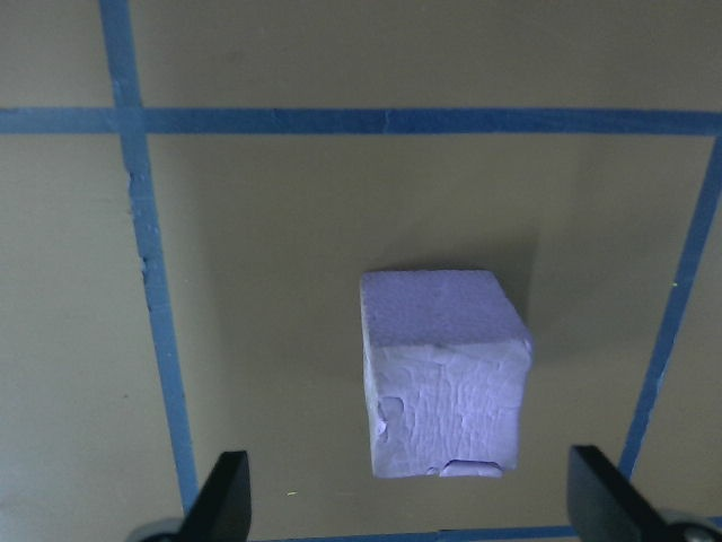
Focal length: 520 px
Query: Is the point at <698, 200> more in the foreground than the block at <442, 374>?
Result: No
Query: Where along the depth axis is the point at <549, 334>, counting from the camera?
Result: 25.1 cm
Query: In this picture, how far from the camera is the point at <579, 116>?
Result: 21.0 cm
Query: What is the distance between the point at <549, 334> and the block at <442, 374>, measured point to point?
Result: 9.5 cm
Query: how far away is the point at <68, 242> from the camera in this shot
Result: 21.8 cm
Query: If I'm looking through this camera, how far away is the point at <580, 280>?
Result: 24.1 cm
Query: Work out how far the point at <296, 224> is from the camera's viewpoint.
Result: 22.1 cm
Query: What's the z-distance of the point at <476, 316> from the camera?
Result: 19.5 cm
